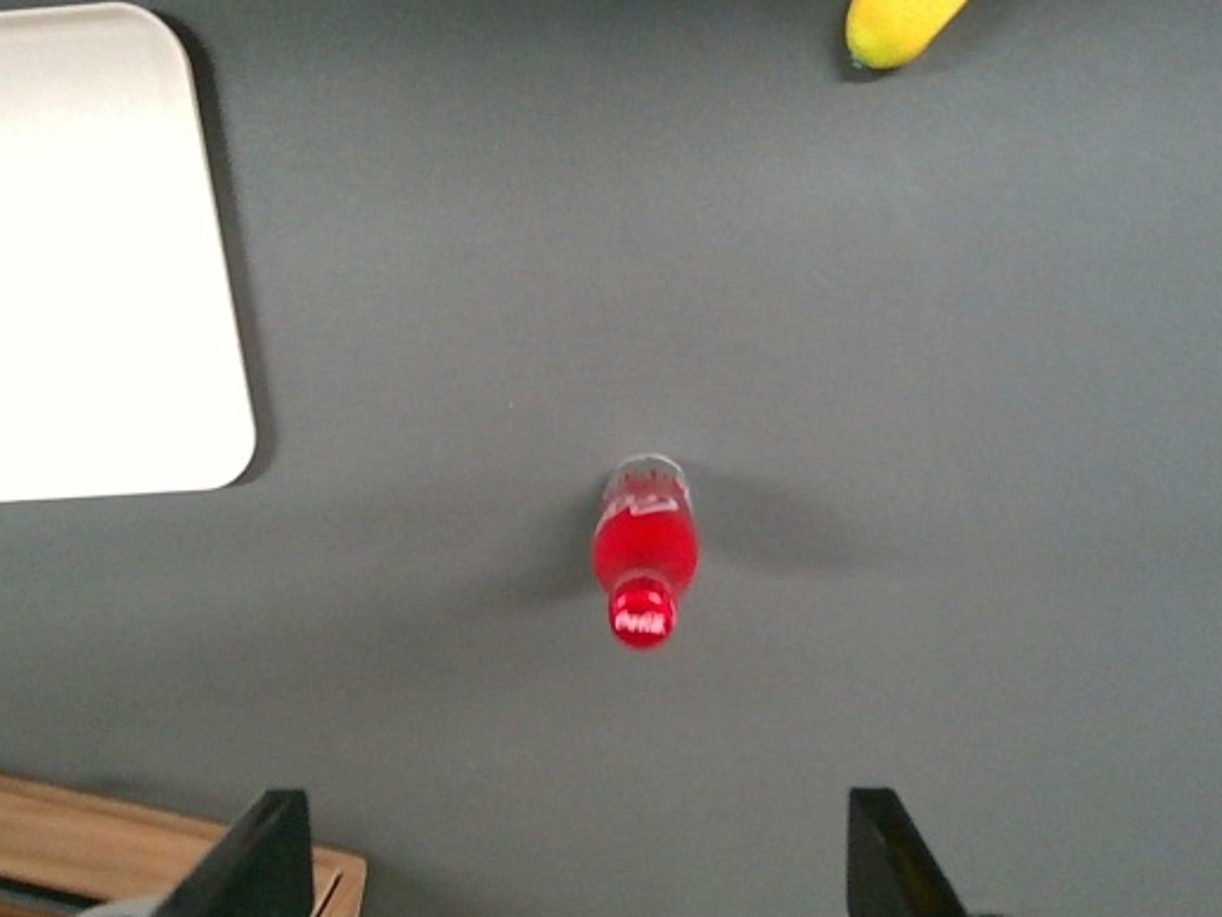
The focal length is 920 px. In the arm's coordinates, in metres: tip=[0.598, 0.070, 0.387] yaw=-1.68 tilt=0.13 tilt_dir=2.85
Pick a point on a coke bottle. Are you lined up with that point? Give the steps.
Coke bottle: pixel (642, 546)
Going straight down, the gripper lands at: (628, 412)
Offset right in the image ≈ 0.009 m
Offset up in the image ≈ -0.037 m
Image right, in the arm's axes = (cos(yaw), sin(yaw)) = (cos(-1.68), sin(-1.68)) = (-0.109, -0.994)
Image up, in the arm's axes = (-sin(yaw), cos(yaw)) = (0.994, -0.109)
Move = offset right · image right + offset up · image up = 0.009 · (-0.109, -0.994) + (-0.037) · (0.994, -0.109) = (-0.038, -0.005) m
Target = tip + move = (0.598, 0.070) + (-0.038, -0.005) = (0.560, 0.065) m
Length of the move = √((-0.038)² + (-0.005)²) = 0.038 m
Lined up (within 0.02 m)? 0.038 ≥ 0.02, so no
